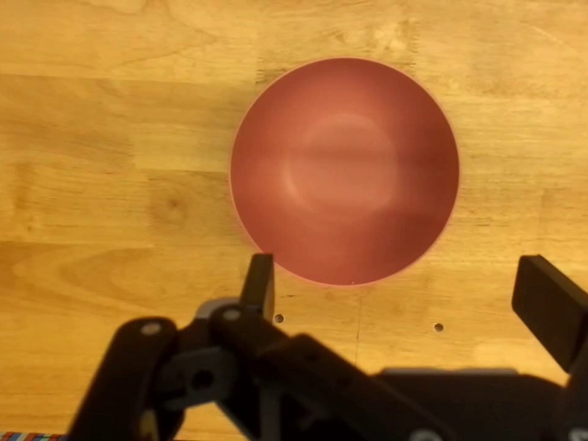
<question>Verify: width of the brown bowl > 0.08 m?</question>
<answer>yes</answer>
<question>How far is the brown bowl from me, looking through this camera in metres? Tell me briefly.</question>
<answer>From the viewpoint of this photo, the brown bowl is 0.403 m away.</answer>
